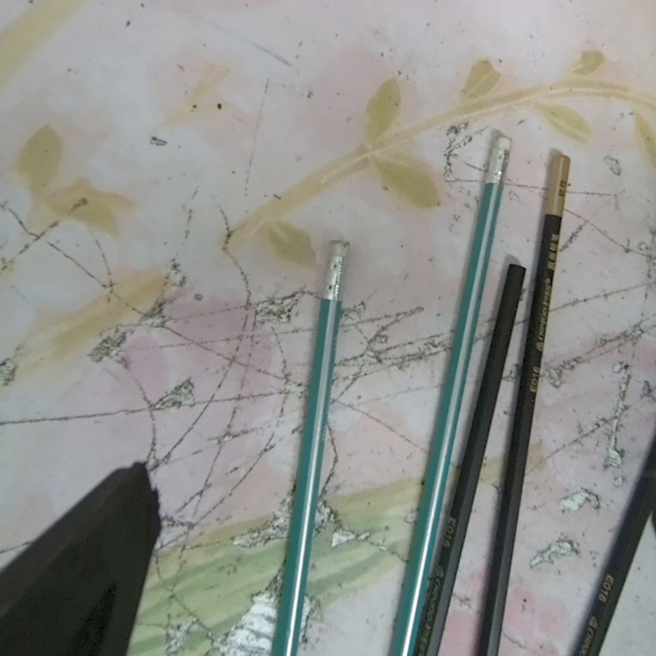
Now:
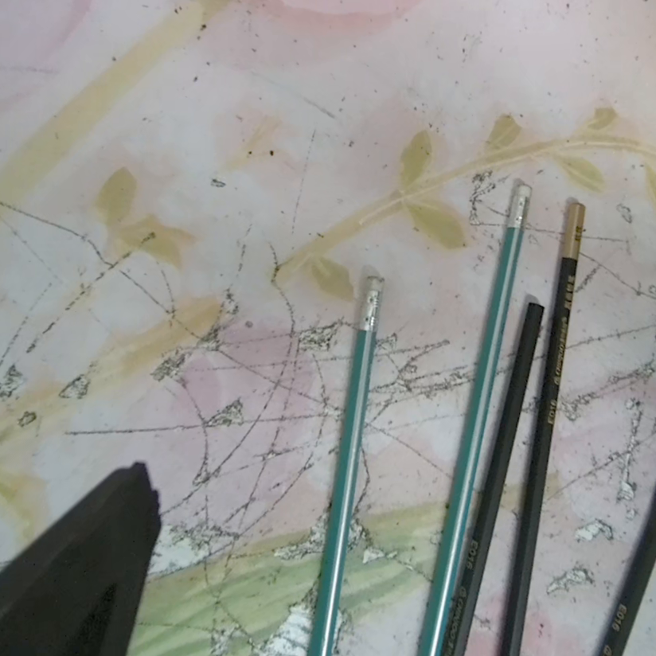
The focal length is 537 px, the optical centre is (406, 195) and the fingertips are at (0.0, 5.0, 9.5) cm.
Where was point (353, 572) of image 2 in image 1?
[321, 557]
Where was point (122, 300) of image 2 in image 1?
[51, 275]
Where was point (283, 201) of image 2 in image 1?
[233, 159]
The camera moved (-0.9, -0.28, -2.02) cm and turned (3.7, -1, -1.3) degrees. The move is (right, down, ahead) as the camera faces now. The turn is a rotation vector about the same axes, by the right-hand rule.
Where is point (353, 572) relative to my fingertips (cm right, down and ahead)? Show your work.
Match in image 1: (321, 557)
Lens distortion: small
Without the rotation = (321, 557) rotated by (-3.7, 1, 1.3) degrees = (318, 607)
Parallax in x = 318 − 353 = -35 px
Pixels from centre = 318 − 406 = -88 px
Depth = (focal length × move right − pixels from centre × move ahead) / parallax = (537 × (-0.9) − (-88) × (-2.02)) / (-35) = (-483.3 − 177.76) / (-35) = -661.06 / (-35) = 18.9 cm
Right of the camera ≈ -1.9 cm
Down from the camera ≈ 12.5 cm
Offset = (right, down, depth) − fingertips = (-1.9, 12.5, 18.9) − (0.0, 5.0, 9.5) = (-1.9, 7.5, 9.4) cm
If I closed now, would that point be between the fingertips? no
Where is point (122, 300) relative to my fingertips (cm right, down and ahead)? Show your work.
Match in image 1: (51, 275)
Lens distortion: small
Without the rotation = (51, 275) rotated by (-3.7, 1, 1.3) degrees = (58, 302)
Parallax in x = 58 − 122 = -64 px
Pixels from centre = 58 − 406 = -348 px
Depth = (focal length × move right − pixels from centre × move ahead) / parallax = (537 × (-0.9) − (-348) × (-2.02)) / (-64) = (-483.3 − 702.96) / (-64) = -1186.26 / (-64) = 18.5 cm
Right of the camera ≈ -9.7 cm
Down from the camera ≈ 3.4 cm
Offset = (right, down, depth) − fingertips = (-9.7, 3.4, 18.5) − (0.0, 5.0, 9.5) = (-9.7, -1.6, 9.0) cm
If I closed now, would that point be between the fingertips? no
